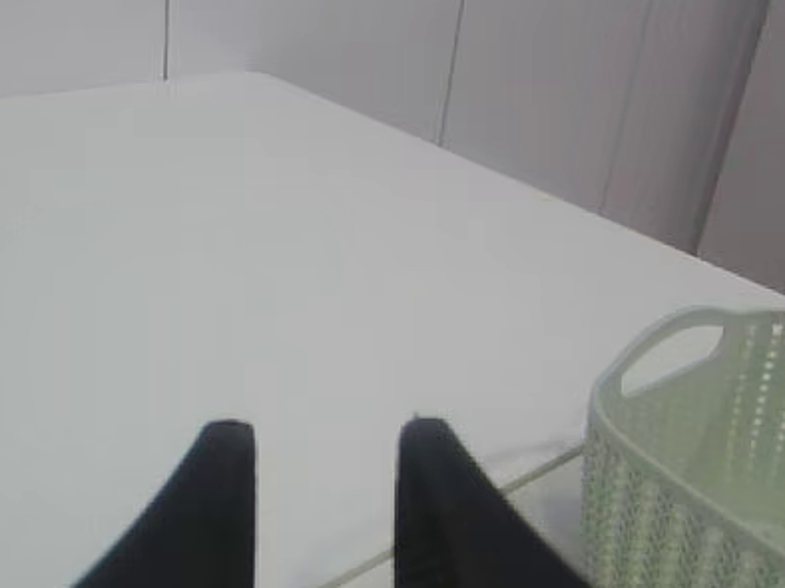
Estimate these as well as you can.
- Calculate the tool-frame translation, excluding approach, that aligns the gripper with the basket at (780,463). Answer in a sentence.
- Aligning the claw with the basket at (780,463) in the end effector's frame takes 7.4 in to the right and 6.2 in down.
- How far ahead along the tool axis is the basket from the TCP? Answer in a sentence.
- The forward offset of the basket from the gripper's fingertips along the tool axis is 9.5 in.
